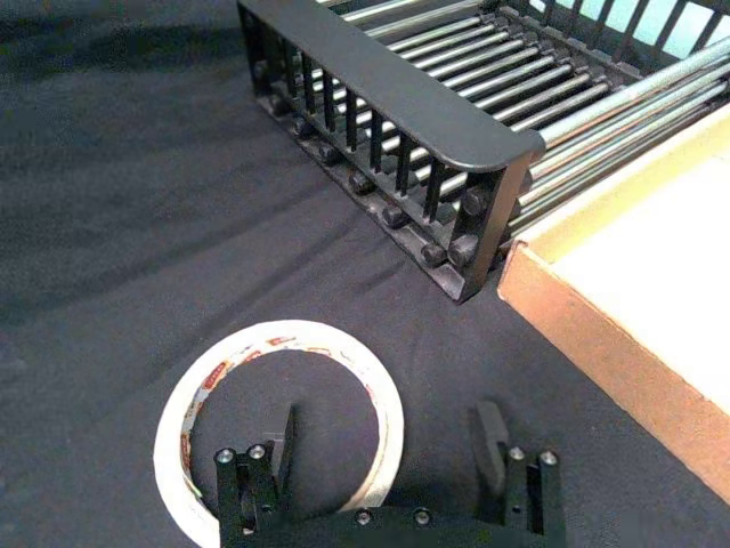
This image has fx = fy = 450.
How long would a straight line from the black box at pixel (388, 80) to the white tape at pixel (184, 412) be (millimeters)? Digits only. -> 153
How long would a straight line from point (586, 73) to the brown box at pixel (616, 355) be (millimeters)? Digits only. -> 247
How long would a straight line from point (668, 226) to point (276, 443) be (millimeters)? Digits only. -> 237
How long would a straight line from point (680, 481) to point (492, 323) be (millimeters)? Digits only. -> 92
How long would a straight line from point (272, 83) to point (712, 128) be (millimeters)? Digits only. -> 270
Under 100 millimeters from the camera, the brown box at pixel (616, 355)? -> nope
